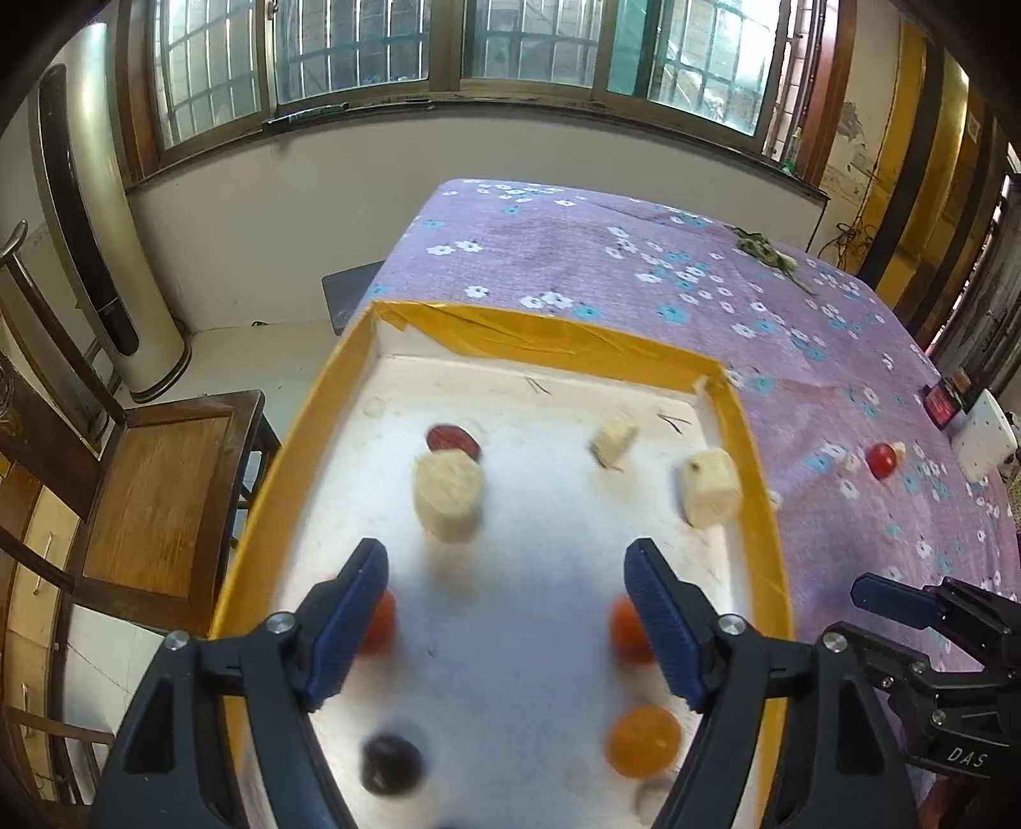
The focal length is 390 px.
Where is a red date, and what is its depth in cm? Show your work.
Pixel: (447, 437)
Endpoints: (426, 434), (480, 446)
Size in pixels = √((480 - 426)² + (446 - 434)²) = 55 px
True size ≈ 2.8 cm
Distance from the camera = focal length · true size / size in pixels = 390 · 2.8 / 55 = 19.9 cm
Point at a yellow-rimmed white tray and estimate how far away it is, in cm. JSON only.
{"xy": [755, 488], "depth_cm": 17.4}
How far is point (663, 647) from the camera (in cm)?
7.9
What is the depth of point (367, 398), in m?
0.223
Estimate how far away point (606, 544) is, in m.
0.185
